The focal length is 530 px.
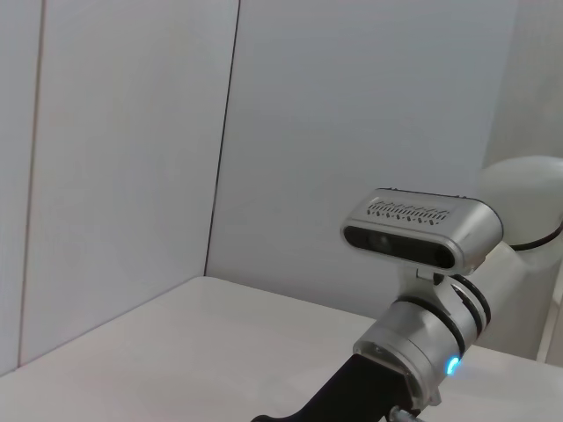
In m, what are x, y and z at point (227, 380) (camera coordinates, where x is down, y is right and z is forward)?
(0.158, -0.046, 0.508)

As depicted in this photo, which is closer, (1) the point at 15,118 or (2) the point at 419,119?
(1) the point at 15,118

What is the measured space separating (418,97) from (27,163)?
530mm

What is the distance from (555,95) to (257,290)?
1.166 meters

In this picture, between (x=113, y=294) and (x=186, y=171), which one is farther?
(x=186, y=171)

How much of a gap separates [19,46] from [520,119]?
1.417 m

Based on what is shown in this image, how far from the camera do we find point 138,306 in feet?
2.127

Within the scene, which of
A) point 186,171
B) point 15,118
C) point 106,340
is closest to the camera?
point 15,118

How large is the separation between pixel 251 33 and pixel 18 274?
0.497 metres

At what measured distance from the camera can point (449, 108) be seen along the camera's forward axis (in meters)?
0.758

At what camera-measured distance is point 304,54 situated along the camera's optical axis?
0.783 m

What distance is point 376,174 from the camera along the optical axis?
2.550 feet

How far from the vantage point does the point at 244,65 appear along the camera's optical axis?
0.798 m

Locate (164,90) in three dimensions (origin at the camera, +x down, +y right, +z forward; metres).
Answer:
(-0.146, -0.130, 0.635)

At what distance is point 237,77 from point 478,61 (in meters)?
0.341

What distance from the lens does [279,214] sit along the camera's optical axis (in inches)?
31.19

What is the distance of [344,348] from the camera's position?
2.033 ft

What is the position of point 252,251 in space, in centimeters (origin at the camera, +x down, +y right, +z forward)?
(5.6, -3.4, 79.7)

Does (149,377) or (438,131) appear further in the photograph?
(438,131)

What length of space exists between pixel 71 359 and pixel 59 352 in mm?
18

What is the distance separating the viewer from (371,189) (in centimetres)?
77.8

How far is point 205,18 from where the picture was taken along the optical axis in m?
0.707

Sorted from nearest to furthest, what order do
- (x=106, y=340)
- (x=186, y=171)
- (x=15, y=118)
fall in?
1. (x=15, y=118)
2. (x=106, y=340)
3. (x=186, y=171)
